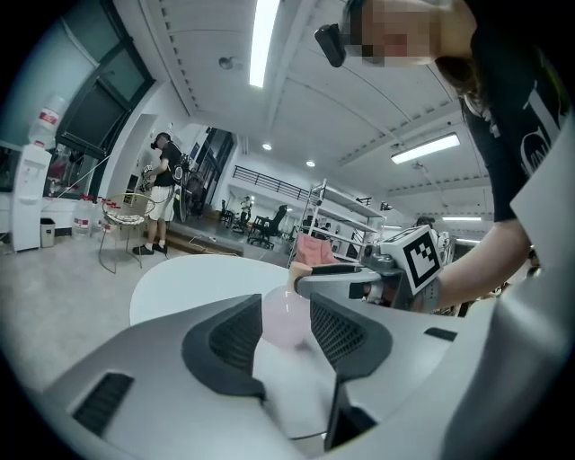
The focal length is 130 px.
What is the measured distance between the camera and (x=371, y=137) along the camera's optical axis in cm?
203.7

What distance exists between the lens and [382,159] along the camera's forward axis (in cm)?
245.6

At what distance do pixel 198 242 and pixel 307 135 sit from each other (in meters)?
3.120

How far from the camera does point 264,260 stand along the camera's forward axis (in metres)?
2.771

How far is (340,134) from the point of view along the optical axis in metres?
2.273

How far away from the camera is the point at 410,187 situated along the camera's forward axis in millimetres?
2913

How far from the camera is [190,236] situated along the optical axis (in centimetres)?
223.2

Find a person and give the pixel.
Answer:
(161, 193)

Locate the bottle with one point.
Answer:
(286, 314)

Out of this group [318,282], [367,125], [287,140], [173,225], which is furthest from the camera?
[287,140]

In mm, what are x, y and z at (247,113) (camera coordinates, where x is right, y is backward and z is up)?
(-840, -2256, 2383)

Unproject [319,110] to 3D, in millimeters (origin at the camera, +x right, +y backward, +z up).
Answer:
(540, -1853, 2026)

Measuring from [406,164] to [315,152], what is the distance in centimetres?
216.4

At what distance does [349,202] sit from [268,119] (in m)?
2.464

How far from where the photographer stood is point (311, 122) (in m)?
2.206

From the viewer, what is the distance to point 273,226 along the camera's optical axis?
3343 millimetres

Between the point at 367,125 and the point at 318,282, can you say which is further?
the point at 367,125

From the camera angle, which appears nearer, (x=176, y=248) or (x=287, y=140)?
(x=176, y=248)

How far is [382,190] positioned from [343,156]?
1815 mm
